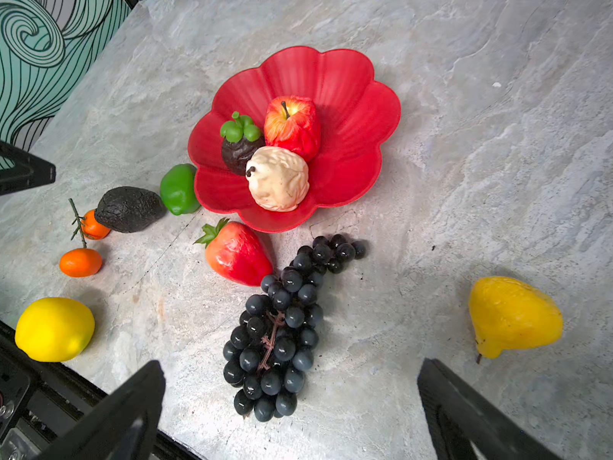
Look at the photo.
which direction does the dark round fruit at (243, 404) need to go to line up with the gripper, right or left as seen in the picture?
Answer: Right
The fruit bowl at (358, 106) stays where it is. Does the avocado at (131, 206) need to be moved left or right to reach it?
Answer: Right
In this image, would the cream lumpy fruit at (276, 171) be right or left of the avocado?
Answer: Right
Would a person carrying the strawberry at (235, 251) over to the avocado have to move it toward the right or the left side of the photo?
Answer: Left
